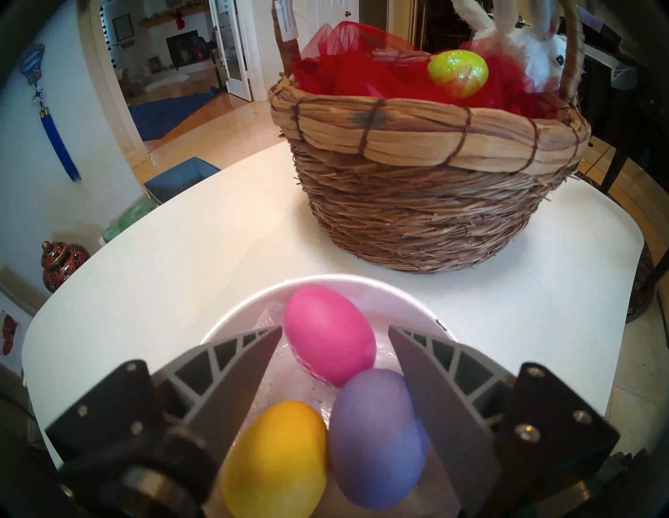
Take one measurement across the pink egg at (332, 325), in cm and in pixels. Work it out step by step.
Physical size: about 3.8 cm
Edge pixels: (297, 358), (354, 305)
Apparent size = sqrt((354 - 297)^2 + (358 - 305)^2) = 78 px
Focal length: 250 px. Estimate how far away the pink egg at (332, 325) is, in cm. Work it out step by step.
Distance = focal length * physical size / apparent size = 250 * 3.8 / 78 = 12.2 cm
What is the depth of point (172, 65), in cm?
383.0
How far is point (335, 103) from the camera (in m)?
0.12
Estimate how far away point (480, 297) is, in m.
0.19
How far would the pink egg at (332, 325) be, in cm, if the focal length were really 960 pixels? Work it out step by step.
Distance = focal length * physical size / apparent size = 960 * 3.8 / 78 = 46.8 cm
